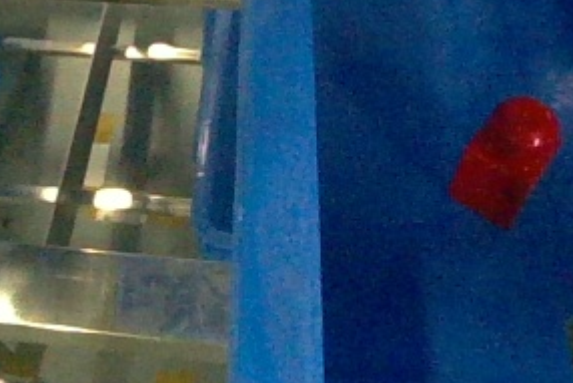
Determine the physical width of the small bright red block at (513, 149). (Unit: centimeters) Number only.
3.0
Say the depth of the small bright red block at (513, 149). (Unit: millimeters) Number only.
327
